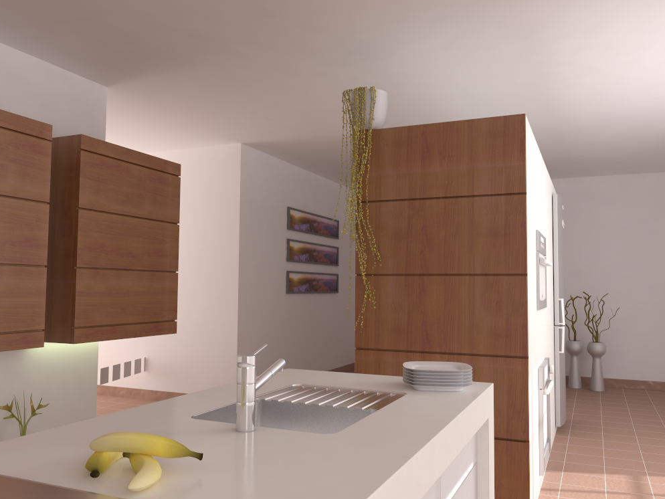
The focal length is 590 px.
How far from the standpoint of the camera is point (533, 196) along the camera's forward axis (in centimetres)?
328

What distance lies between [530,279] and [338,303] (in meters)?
4.81

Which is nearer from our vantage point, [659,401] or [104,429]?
[104,429]

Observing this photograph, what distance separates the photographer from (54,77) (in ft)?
12.1

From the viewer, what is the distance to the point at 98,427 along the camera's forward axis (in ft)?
4.52

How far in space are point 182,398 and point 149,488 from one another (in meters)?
0.79

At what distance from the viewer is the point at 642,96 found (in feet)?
13.8

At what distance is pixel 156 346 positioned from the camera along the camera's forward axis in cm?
591

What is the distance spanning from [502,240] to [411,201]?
0.51 meters

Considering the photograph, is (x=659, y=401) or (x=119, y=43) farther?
(x=659, y=401)

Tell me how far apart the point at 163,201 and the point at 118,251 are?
55 centimetres

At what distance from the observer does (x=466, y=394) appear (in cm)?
186

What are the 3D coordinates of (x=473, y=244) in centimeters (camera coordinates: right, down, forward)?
(71, -3, 300)

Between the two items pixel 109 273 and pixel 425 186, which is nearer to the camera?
pixel 425 186

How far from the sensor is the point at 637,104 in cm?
436

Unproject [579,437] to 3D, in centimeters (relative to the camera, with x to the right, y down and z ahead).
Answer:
(189, 144, 454)

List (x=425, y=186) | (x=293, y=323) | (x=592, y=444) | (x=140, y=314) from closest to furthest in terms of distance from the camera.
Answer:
1. (x=425, y=186)
2. (x=140, y=314)
3. (x=592, y=444)
4. (x=293, y=323)

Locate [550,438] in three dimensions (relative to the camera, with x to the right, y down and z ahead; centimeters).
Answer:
(140, 121, 381)

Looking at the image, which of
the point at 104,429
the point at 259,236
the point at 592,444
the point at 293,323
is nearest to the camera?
the point at 104,429

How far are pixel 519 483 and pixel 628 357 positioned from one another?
4772mm

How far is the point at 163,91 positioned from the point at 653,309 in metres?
5.82

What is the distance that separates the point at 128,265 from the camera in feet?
12.3

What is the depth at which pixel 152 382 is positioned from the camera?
5.90 meters
